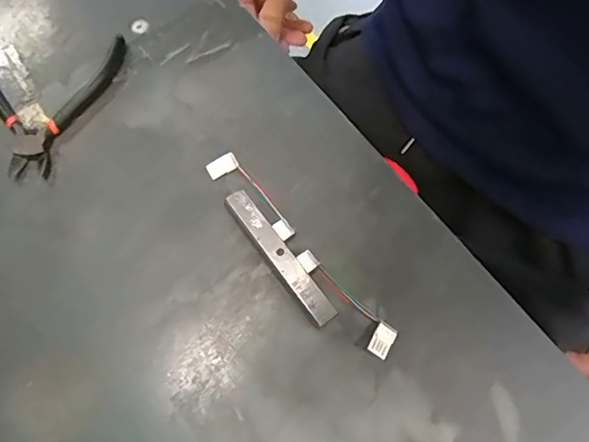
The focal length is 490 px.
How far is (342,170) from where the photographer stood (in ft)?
1.07

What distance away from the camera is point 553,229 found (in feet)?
1.42

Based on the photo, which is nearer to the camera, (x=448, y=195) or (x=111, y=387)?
(x=111, y=387)

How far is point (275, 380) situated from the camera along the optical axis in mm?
284

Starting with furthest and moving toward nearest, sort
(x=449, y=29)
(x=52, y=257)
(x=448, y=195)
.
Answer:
(x=448, y=195), (x=449, y=29), (x=52, y=257)

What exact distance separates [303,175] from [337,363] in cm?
12.1

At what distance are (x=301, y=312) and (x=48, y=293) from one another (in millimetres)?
158

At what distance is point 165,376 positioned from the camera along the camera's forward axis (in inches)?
11.21

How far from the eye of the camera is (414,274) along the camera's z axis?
305 millimetres

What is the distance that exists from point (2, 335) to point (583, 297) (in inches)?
18.04

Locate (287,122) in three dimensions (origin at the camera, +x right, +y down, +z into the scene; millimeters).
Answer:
(-5, -69, 340)

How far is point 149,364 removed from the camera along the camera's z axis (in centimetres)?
28.7

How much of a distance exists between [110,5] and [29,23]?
66mm

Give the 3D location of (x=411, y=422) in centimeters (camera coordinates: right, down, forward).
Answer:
(6.6, 11.3, 27.5)

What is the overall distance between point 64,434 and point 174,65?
255 millimetres

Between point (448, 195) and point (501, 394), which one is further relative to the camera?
point (448, 195)

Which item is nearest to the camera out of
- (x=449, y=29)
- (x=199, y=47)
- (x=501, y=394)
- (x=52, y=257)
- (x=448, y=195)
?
(x=501, y=394)

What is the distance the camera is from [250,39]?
36.2 centimetres

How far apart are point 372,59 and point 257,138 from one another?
228 mm

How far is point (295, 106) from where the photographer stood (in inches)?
13.54

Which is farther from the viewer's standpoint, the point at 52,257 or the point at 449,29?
the point at 449,29

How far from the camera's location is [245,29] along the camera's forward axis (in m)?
0.36

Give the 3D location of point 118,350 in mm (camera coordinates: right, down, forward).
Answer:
(-105, 77, 288)
